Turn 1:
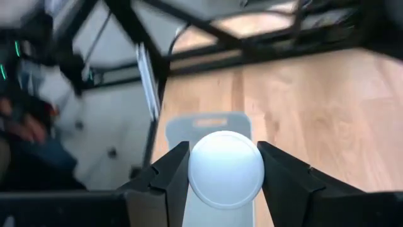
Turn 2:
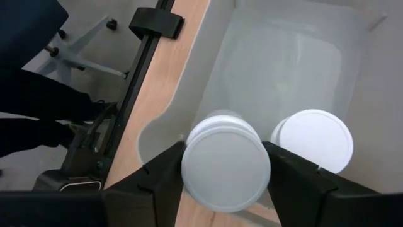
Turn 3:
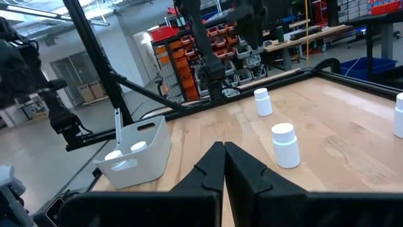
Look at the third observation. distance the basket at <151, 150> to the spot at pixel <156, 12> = 543.1 centimetres
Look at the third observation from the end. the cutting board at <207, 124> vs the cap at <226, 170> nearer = The cap
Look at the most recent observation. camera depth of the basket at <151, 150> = 43.4 centimetres
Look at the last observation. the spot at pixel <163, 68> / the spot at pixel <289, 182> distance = 324.6 centimetres
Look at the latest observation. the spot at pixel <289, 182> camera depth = 6.2 centimetres
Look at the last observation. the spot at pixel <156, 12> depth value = 507.5 centimetres
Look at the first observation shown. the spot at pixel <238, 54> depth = 45.1 centimetres
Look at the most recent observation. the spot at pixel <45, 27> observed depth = 496.9 centimetres
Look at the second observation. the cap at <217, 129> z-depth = 8.2 centimetres
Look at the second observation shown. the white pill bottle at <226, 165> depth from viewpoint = 8.3 centimetres
